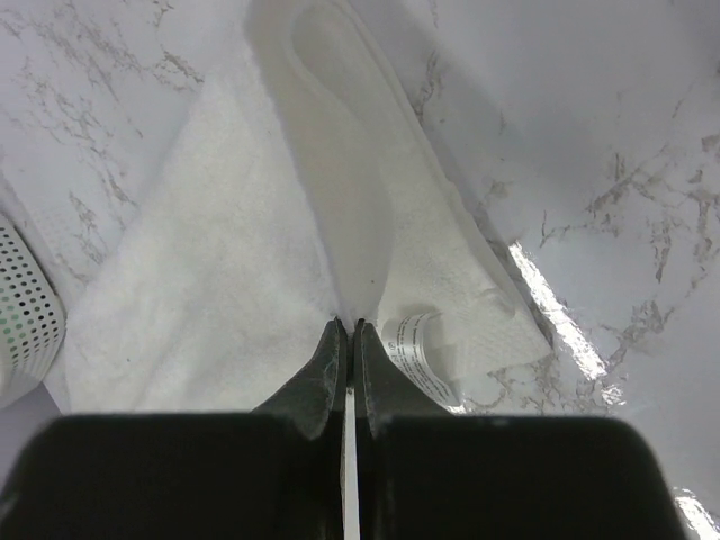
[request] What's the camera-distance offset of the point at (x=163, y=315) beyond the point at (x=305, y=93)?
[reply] Roughly 12.0 centimeters
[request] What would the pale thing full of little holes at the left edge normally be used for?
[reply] Holding or storing things
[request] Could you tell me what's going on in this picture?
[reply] A dark two-fingered gripper is pinching a piece of white cloth lying on a white, marble-patterned surface, with part of a pale perforated container at the left edge.
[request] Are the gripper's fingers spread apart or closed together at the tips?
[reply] Closed together
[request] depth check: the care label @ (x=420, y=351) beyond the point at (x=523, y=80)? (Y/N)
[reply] Y
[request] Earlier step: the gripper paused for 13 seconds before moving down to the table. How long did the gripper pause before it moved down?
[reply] 13 seconds
